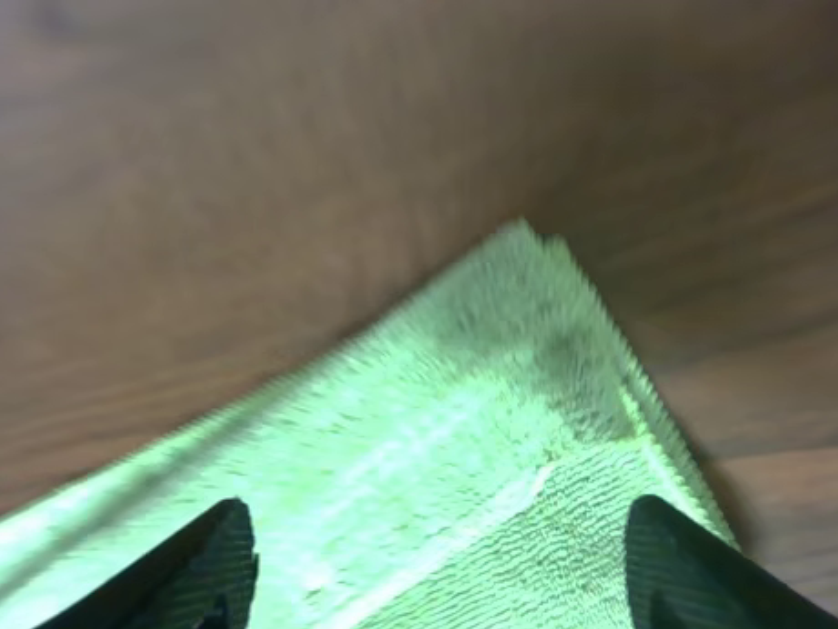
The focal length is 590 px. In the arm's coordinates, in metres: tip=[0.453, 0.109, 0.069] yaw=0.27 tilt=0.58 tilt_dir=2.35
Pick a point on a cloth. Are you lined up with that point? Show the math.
Cloth: at (439, 464)
Where the gripper would land: (515, 467)
Gap right in the image: about -0.023 m
Gap up in the image: about 0.000 m
Image right, in the arm's axes = (cos(yaw), sin(yaw)) = (cos(0.27), sin(0.27)) = (0.964, 0.267)
Image up, in the arm's axes = (-sin(yaw), cos(yaw)) = (-0.267, 0.964)
Move = gap right * image right + gap up * image up = -0.023 * (0.964, 0.267) + 0.000 * (-0.267, 0.964) = (-0.022, -0.006) m
Goal = tip + move = (0.453, 0.109) + (-0.022, -0.006) = (0.431, 0.103) m
Length of the move = sqrt((-0.022)^2 + (-0.006)^2) = 0.023 m
Lined up (within 0.02 m)? 0.023 >= 0.02, so no
